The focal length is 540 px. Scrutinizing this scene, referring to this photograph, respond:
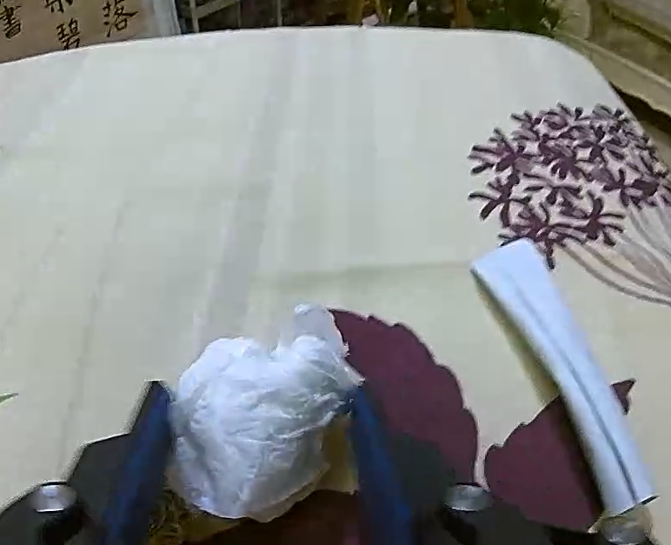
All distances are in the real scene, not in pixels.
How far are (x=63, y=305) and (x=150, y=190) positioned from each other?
6.1cm

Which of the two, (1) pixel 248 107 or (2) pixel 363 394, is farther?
(1) pixel 248 107

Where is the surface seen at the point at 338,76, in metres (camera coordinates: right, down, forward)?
(0.003, -0.098, 0.258)

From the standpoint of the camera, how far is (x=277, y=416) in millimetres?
107

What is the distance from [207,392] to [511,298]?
9.6cm

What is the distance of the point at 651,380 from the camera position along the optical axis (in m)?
0.144

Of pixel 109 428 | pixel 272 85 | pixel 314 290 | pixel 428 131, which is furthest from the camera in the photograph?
pixel 272 85

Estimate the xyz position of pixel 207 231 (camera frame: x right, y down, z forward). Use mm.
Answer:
(-46, -15, 188)

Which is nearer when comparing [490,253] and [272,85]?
[490,253]

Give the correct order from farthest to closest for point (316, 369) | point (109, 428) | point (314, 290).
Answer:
point (314, 290), point (109, 428), point (316, 369)

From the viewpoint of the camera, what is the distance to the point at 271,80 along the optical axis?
257mm

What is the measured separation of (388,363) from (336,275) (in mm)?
37

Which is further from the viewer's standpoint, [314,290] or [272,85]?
[272,85]

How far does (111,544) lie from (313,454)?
5.2cm

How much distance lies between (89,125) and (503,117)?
0.653ft

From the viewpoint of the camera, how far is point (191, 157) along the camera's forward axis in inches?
8.52

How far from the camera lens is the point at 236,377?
4.32 inches

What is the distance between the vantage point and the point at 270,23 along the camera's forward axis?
1.348 m

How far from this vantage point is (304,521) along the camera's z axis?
0.400 ft

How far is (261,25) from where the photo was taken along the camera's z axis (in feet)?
4.369

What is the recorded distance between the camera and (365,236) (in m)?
0.185

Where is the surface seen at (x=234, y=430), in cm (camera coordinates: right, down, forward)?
(-2.0, 3.2, 10.5)

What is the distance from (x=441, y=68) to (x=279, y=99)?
8.7 centimetres
